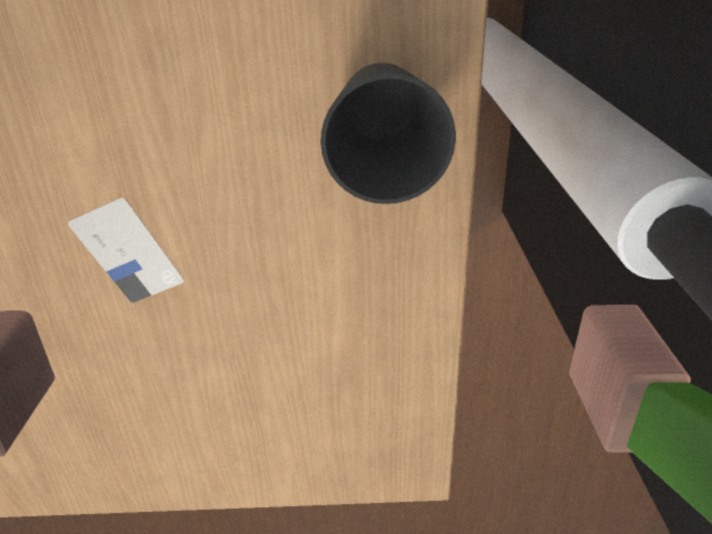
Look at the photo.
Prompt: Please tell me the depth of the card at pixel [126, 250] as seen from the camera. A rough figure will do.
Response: 46 centimeters

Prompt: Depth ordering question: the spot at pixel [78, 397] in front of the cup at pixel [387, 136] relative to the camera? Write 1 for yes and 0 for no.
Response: 0

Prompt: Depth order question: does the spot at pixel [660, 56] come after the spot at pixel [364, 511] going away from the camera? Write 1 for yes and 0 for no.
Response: 0

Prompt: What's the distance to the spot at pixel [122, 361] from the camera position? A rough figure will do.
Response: 53 centimeters

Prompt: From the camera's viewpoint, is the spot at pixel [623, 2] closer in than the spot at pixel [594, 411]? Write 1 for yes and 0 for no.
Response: 0

